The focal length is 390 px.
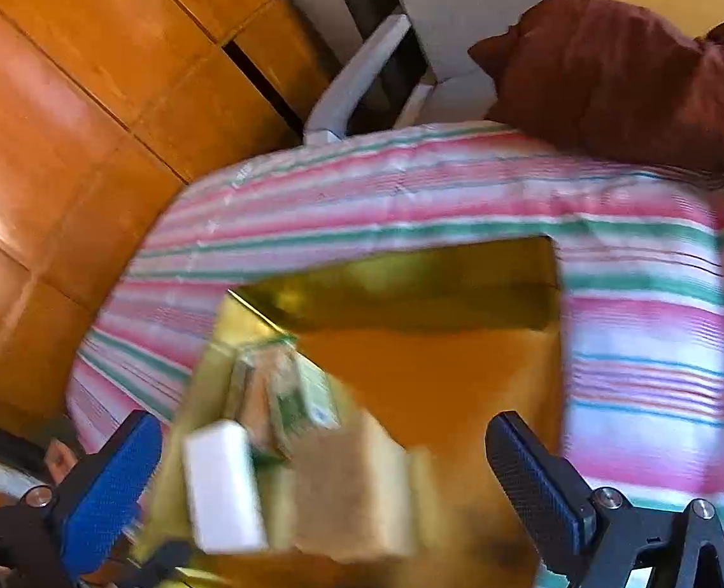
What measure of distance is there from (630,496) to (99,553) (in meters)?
0.219

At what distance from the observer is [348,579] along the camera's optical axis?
7.58 inches

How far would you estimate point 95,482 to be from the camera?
0.064 meters

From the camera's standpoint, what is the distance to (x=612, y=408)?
17.4cm

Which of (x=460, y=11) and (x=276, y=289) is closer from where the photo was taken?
(x=276, y=289)

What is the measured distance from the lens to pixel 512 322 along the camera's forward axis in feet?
0.775

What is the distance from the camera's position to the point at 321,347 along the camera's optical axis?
0.309 m

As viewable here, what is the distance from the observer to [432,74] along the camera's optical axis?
84.9 centimetres

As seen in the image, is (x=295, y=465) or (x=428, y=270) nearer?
(x=295, y=465)

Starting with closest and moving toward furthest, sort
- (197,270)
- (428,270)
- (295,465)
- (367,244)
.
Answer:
(295,465) < (428,270) < (367,244) < (197,270)

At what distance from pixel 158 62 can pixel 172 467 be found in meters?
0.930

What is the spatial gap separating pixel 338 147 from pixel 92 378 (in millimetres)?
520

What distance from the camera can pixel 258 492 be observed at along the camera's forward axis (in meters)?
0.260

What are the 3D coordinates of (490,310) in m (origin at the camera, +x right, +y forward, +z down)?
(0.085, 0.250, 0.011)

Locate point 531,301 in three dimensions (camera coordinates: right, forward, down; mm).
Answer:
(109, 235, 4)

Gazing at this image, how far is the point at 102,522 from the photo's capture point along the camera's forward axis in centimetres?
6.2

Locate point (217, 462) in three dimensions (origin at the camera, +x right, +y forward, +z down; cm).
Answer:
(-10.0, 24.6, 12.0)

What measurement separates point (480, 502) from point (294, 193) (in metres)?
0.393

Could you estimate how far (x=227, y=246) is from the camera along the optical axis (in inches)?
19.03

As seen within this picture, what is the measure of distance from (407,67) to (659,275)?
2.917 feet

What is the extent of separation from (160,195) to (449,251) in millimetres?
814

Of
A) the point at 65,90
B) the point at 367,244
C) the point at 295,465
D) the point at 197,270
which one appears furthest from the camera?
the point at 65,90

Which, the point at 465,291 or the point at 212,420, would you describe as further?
the point at 212,420
